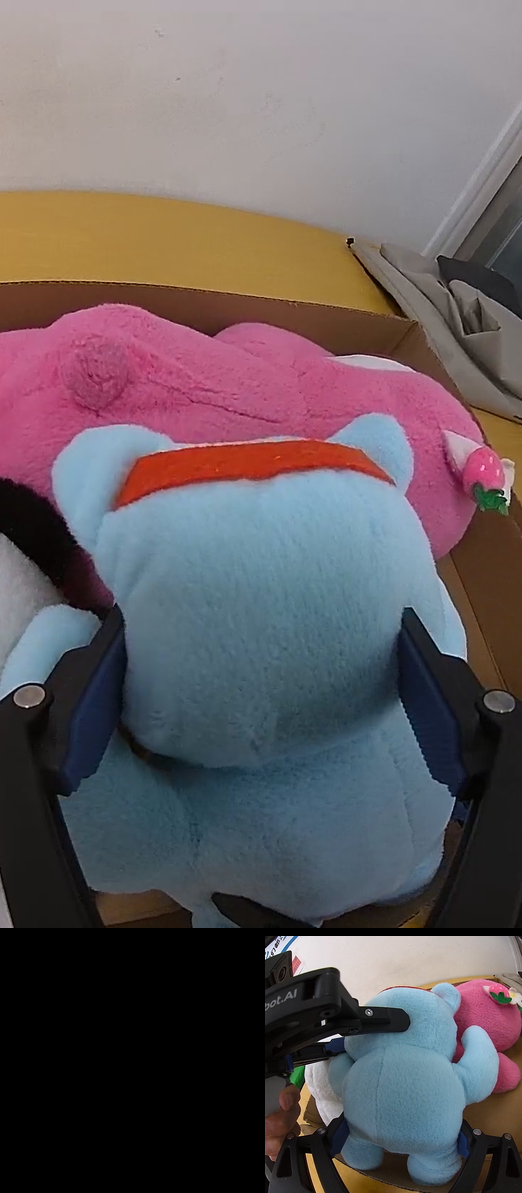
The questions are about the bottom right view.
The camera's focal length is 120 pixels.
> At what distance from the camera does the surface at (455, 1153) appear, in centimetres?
6.5 cm
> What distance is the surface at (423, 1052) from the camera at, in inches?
3.0 in
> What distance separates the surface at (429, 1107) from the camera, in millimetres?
65 mm
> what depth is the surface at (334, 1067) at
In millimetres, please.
112 mm
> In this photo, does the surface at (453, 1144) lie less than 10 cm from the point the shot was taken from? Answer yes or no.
Yes
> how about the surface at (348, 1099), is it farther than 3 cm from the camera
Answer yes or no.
Yes
